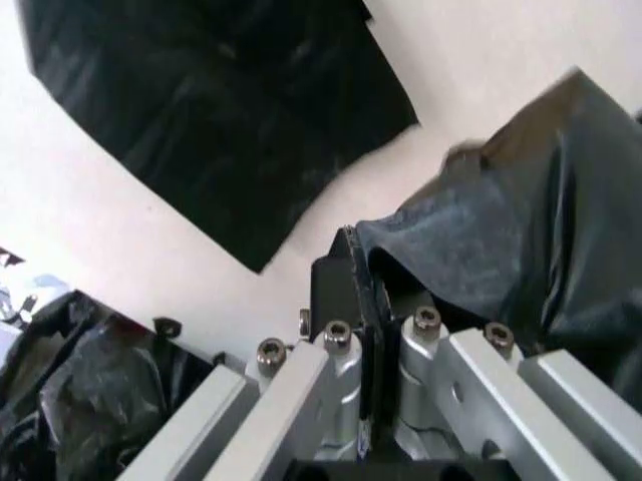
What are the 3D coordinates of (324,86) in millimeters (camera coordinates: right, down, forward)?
(8, -140, 390)

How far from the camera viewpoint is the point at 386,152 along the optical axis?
0.492 meters

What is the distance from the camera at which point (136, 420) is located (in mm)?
643

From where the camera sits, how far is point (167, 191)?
0.438 meters

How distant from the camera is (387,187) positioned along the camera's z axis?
52.7 centimetres

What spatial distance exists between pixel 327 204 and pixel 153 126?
27.2cm

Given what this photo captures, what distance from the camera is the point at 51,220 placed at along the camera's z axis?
57.5 cm

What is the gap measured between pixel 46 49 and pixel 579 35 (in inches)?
24.37

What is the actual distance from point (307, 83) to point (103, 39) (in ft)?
0.734

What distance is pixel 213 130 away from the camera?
424mm

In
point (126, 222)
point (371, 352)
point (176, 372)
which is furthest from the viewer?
point (176, 372)

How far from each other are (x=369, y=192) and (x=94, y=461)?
61.1cm

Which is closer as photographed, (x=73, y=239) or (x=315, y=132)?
(x=315, y=132)

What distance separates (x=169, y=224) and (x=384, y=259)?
54.1 centimetres

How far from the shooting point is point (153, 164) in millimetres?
417

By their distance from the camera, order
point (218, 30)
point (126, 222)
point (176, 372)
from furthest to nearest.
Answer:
1. point (176, 372)
2. point (126, 222)
3. point (218, 30)

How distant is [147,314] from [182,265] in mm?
172

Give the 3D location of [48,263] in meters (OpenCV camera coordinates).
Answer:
(-0.536, 0.031, 0.638)

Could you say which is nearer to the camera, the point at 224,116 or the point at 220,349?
the point at 224,116

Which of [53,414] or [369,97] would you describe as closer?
[369,97]

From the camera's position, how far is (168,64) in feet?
1.201

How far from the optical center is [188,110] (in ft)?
1.318

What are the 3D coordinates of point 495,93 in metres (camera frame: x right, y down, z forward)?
(0.241, -0.152, 0.437)
